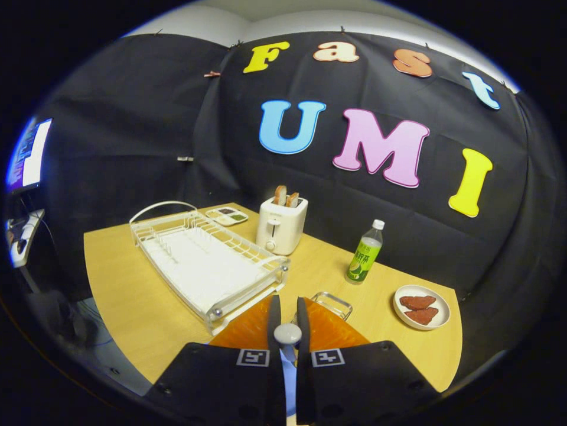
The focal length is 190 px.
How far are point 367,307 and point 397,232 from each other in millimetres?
405

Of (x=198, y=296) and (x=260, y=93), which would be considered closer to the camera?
(x=198, y=296)

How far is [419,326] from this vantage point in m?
0.28

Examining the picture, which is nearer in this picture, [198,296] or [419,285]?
[198,296]

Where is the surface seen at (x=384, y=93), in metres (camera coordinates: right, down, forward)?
(0.395, -0.558, 0.553)

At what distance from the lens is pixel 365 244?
44.7 cm

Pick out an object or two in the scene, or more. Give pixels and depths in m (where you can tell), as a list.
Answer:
- small clear basket (334,303)
- small tray (227,216): 0.763 m
- orange plate (247,331): 0.082 m
- white dish rack (206,263): 0.455 m
- white toaster (280,226): 0.530 m
- wooden table (133,302)

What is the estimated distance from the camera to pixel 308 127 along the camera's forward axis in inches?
28.65

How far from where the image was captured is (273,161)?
835 mm

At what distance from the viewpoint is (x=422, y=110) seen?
501mm

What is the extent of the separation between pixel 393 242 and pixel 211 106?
4.086 ft

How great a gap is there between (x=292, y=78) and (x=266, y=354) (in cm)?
103.1

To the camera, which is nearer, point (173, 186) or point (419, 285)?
point (419, 285)

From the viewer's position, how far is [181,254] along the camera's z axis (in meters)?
0.47

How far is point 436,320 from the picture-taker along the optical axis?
301 millimetres

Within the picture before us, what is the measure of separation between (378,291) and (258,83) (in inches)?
45.23

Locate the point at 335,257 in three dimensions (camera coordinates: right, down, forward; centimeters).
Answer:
(17.2, 17.0, 61.3)

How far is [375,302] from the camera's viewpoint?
0.40 metres
